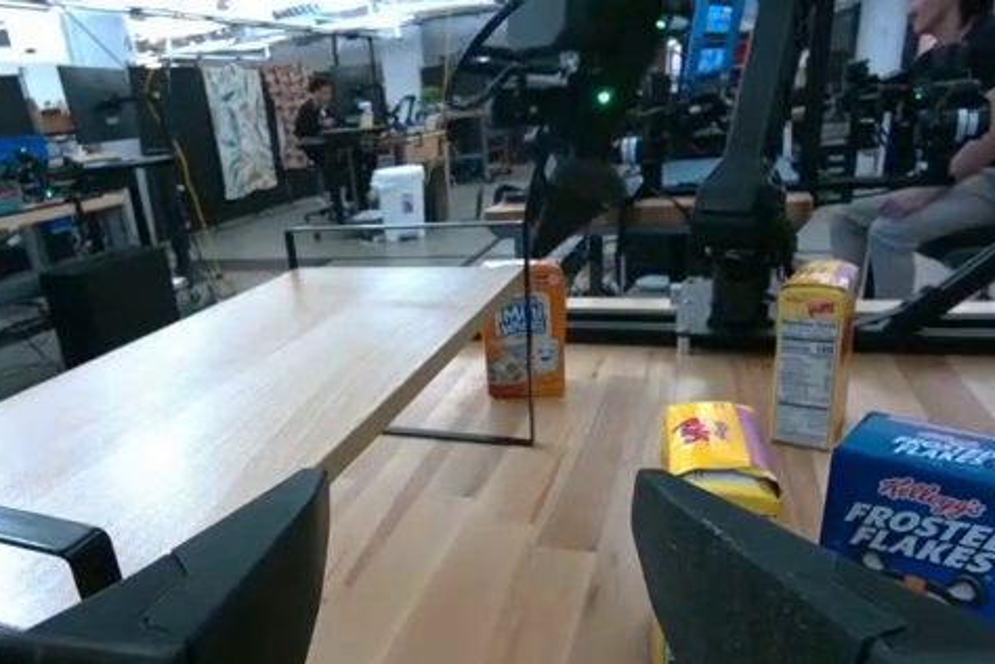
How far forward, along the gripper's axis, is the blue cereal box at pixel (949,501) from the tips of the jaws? 12.3 cm
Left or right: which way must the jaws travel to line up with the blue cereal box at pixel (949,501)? right
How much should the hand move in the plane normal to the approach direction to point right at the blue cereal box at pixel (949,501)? 18.2 cm right and 7.0 cm down
